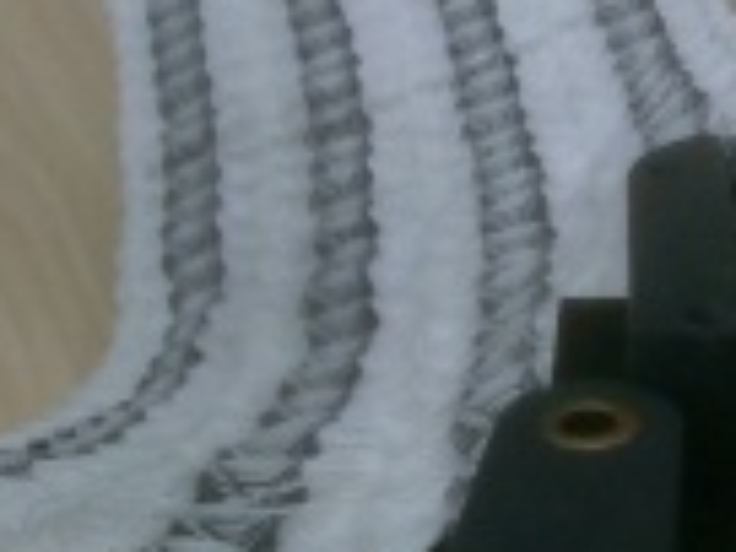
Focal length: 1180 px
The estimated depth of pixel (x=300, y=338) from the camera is 0.24 m.
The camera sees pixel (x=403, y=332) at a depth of 0.23 m.
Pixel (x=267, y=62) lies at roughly 0.29 m from the camera.
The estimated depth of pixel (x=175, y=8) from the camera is 0.32 m.
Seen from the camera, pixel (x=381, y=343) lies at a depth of 0.23 m.
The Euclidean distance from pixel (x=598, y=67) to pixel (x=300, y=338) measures 0.09 m.
